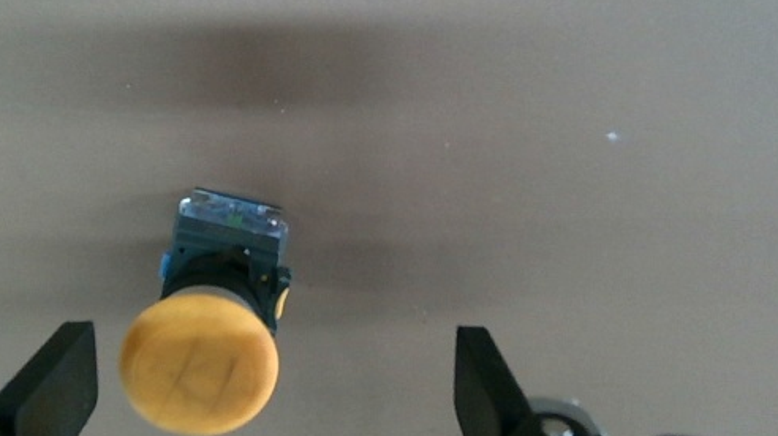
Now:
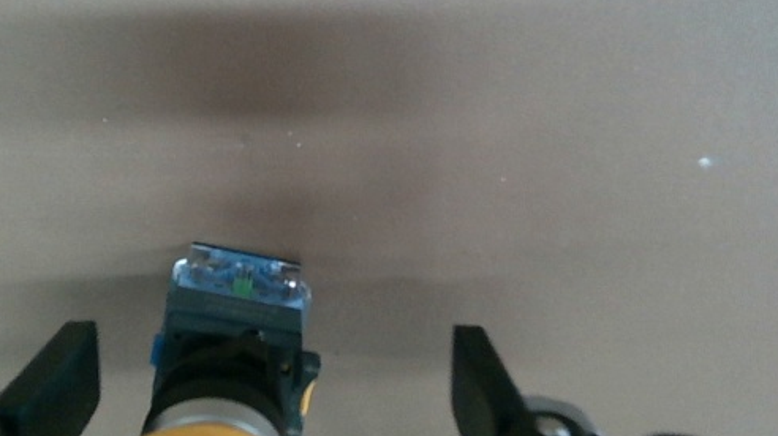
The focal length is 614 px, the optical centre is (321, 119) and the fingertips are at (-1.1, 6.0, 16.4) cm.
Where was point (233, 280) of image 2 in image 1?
[227, 215]
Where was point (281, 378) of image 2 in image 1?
[260, 286]
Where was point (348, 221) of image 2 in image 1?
[321, 176]
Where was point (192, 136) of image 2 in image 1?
[191, 112]
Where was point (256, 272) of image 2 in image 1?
[246, 212]
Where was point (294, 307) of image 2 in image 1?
[274, 236]
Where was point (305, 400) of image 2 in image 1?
[280, 306]
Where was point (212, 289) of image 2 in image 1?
[210, 220]
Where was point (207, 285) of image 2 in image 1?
[206, 217]
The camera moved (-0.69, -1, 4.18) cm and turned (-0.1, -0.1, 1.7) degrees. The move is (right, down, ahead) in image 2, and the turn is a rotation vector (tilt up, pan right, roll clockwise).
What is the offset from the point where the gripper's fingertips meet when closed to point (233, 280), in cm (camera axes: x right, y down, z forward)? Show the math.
In image 1: (227, 215)
Lens distortion: small
Corrected for the turn = (227, 215) rotated by (0.1, 0.1, -1.7) degrees = (231, 217)
Disparity in y = 217 − 280 = -63 px
Pixels from centre = 217 − 119 = 98 px
Depth = (focal length × move down − pixels from centre × move ahead) ÷ disparity = (614 × (-1) − 98 × 4.18) ÷ (-63) = (-614 − 409.64) ÷ (-63) = -1023.64 ÷ (-63) = 16.2 cm
Right of the camera = (x − centre x) × depth ÷ focal length = (233 − 321) × 16.2 ÷ 614 = -2.3 cm
Down from the camera = (y − centre y) × depth ÷ focal length = (280 − 119) × 16.2 ÷ 614 = 4.2 cm
Offset = (right, down, depth) − fingertips = (-2.3, 4.2, 16.2) − (-1.1, 6.0, 16.4) = (-1.2, -1.8, -0.2) cm
Would the fingertips close on that exact spot? maybe
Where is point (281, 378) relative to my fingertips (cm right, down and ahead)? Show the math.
In image 1: (260, 286)
Lens distortion: small
Corrected for the turn = (260, 286) rotated by (0.1, 0.1, -1.7) degrees = (266, 287)
Disparity in y = 287 − 378 = -91 px
Pixels from centre = 287 − 119 = 168 px
Depth = (focal length × move down − pixels from centre × move ahead) ÷ disparity = (614 × (-1) − 168 × 4.18) ÷ (-91) = (-614 − 702.24) ÷ (-91) = -1316.24 ÷ (-91) = 14.5 cm
Right of the camera = (x − centre x) × depth ÷ focal length = (281 − 321) × 14.5 ÷ 614 = -0.9 cm
Down from the camera = (y − centre y) × depth ÷ focal length = (378 − 119) × 14.5 ÷ 614 = 6.1 cm
Offset = (right, down, depth) − fingertips = (-0.9, 6.1, 14.5) − (-1.1, 6.0, 16.4) = (0.2, 0.1, -1.9) cm
Would the fingertips close on that exact spot? yes
